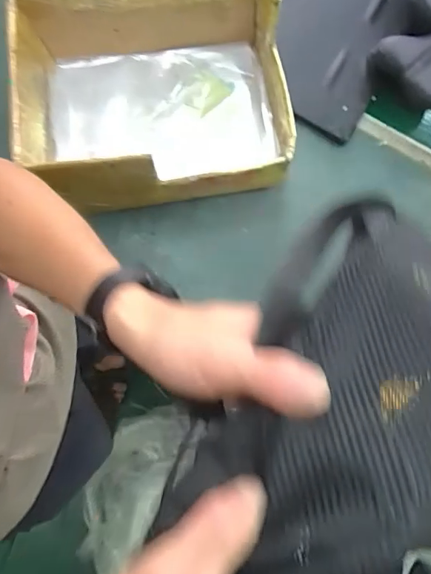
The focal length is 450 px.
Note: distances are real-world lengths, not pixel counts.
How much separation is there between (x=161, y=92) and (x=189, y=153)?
129 millimetres

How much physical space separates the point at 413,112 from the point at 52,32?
68.8 centimetres

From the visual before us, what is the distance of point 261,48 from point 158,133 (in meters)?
0.246

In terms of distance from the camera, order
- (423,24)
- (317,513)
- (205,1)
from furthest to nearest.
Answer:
(423,24) > (205,1) > (317,513)

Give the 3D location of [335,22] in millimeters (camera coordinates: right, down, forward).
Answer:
(265, -585, 884)

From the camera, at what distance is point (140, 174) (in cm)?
63.8

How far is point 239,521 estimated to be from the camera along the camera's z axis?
22.2cm

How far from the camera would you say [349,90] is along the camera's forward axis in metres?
0.819

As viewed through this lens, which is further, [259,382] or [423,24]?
[423,24]

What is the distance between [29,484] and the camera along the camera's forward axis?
0.567 m

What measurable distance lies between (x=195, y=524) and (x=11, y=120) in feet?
1.827

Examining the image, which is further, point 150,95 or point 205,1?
point 150,95

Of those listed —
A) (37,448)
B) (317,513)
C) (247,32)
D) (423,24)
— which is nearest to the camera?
(317,513)

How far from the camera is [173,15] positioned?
69.4 cm

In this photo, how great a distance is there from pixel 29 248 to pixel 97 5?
500mm

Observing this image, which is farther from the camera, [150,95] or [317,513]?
[150,95]

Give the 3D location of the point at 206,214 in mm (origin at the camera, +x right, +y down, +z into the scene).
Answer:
(-16, -143, 829)

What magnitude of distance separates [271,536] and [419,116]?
859 mm

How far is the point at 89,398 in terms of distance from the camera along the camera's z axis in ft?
2.356

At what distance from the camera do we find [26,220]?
377 mm

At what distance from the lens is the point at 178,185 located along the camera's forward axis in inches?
27.93

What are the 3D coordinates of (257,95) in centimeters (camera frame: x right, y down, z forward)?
(8.0, -37.1, 80.1)

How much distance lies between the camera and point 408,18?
0.816 metres
